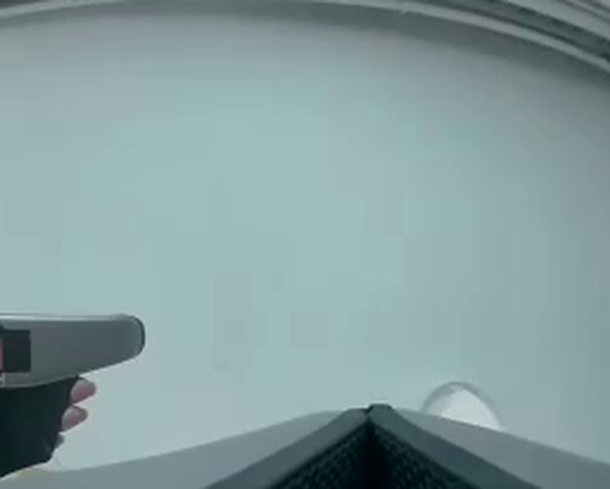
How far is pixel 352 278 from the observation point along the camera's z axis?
44.49 inches

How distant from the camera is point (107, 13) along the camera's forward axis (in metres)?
1.422

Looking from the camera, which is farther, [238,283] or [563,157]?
[563,157]

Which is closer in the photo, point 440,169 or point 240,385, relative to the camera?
point 240,385

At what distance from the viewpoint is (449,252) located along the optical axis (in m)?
1.165

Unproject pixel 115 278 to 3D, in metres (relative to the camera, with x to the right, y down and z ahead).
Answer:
(-0.604, 0.109, 1.101)

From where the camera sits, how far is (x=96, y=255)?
3.668ft

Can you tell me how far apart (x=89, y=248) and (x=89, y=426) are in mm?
549

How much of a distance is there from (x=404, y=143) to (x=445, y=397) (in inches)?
35.73

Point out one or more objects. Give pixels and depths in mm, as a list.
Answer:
- white wall (390,198): 1213 mm

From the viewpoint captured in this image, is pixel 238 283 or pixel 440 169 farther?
pixel 440 169

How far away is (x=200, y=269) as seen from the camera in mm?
1122

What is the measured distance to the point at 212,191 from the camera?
119.4 cm

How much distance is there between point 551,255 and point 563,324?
0.892 ft

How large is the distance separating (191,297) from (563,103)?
1.857 meters

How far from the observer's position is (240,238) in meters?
1.153

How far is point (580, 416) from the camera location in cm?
100.3

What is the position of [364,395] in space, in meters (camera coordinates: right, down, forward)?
(0.170, 0.460, 1.030)
